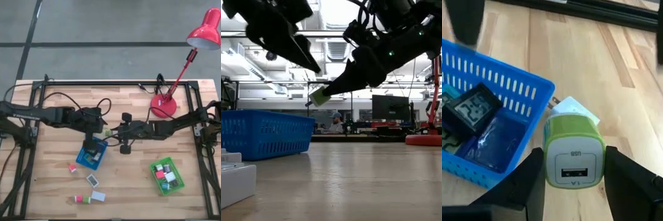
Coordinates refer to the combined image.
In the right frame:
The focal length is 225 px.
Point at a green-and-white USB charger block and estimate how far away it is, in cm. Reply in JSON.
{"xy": [574, 158], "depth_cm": 10.2}
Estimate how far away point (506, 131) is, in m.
0.23
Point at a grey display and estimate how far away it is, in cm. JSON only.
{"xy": [475, 106], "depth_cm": 21.6}
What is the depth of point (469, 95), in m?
0.22
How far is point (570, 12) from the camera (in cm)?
45.0
